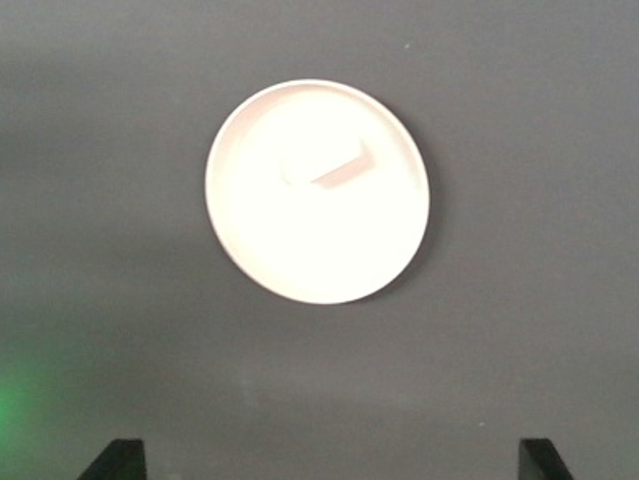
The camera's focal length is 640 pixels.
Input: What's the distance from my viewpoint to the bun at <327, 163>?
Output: 53.7 cm
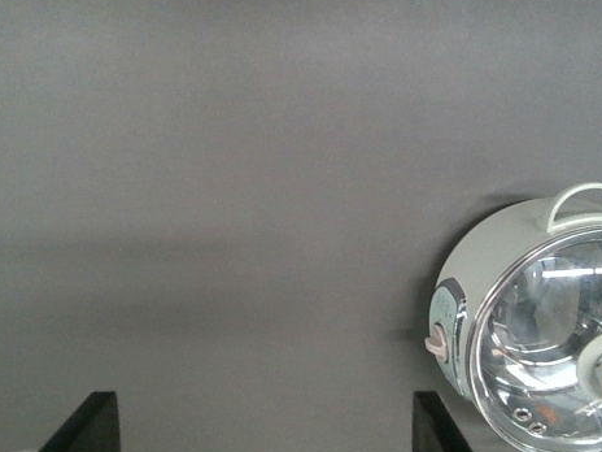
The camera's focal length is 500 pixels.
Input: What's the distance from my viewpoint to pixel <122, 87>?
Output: 53.1 cm
